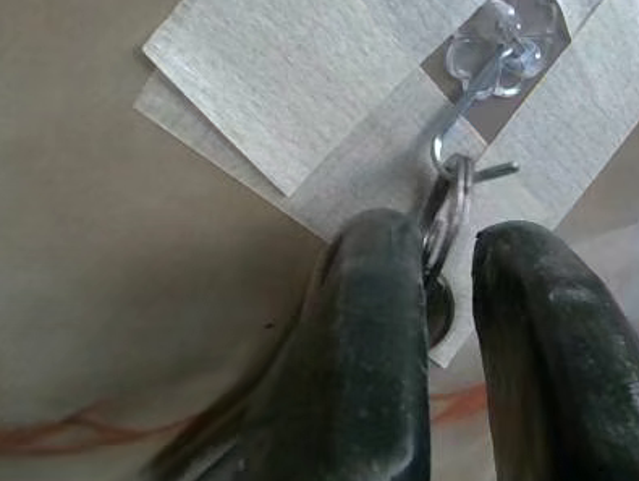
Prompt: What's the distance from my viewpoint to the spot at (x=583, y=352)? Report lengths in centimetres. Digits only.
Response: 6.3

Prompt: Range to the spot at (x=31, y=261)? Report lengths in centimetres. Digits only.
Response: 9.3

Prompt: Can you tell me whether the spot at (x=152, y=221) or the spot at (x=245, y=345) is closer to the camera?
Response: spot at (x=152, y=221)

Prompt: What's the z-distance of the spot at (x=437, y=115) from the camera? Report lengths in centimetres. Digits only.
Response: 10.7

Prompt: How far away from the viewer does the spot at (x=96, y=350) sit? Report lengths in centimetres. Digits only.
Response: 10.5

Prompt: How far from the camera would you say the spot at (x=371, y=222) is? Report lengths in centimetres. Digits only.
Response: 10.2

